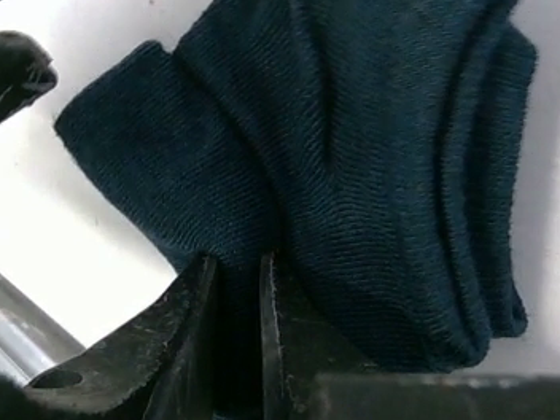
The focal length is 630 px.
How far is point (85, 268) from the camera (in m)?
0.217
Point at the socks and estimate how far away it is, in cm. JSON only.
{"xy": [363, 96], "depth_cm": 11.2}
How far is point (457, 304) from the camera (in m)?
0.111
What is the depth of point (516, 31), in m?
0.104
